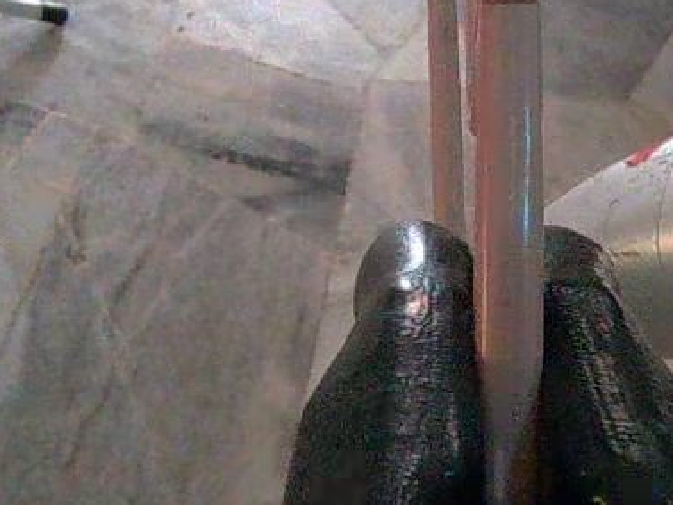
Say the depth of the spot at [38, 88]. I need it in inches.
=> 36.0 in
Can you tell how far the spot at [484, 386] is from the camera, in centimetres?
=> 6.4 cm
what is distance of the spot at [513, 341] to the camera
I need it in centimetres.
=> 6.4 cm
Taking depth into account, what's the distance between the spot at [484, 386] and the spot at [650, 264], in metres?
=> 0.232 m
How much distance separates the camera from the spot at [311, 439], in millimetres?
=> 63 mm
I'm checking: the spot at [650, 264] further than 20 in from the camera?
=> no
